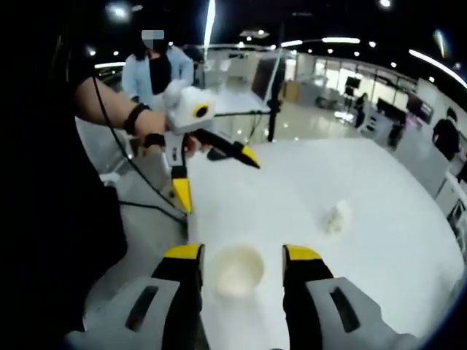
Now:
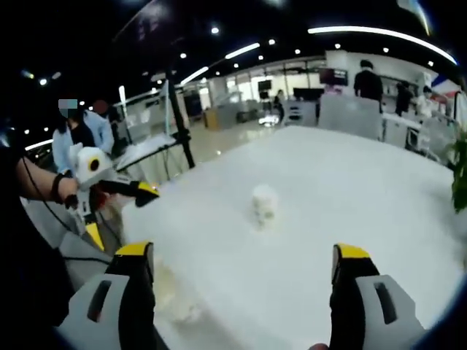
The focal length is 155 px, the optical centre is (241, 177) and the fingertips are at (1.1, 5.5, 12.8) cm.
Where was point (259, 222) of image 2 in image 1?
[326, 230]
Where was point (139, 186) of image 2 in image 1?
[243, 150]
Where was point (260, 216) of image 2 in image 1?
[330, 227]
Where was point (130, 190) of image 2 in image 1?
[231, 150]
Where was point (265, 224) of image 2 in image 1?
[331, 235]
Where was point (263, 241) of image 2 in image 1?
[324, 249]
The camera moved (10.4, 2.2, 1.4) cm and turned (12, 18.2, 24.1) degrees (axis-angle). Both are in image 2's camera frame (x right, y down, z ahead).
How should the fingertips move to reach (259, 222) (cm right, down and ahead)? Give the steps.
Match in image 1: (326, 230)
Lens distortion: too large to triangulate
Depth ≈ 30.4 cm
Right of the camera ≈ 3.7 cm
Down from the camera ≈ 9.1 cm
From the fingertips = (right, down, depth) - fingertips = (3.7, 9.1, 30.4) - (1.1, 5.5, 12.8) = (2.6, 3.6, 17.6) cm
Between the fingers? no
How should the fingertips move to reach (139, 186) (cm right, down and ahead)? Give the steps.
Match in image 1: (243, 150)
Lens distortion: too large to triangulate
Depth ≈ 26.0 cm
Right of the camera ≈ -20.2 cm
Down from the camera ≈ 1.8 cm
From the fingertips = (right, down, depth) - fingertips = (-20.2, 1.8, 26.0) - (1.1, 5.5, 12.8) = (-21.3, -3.7, 13.2) cm
Between the fingers? no
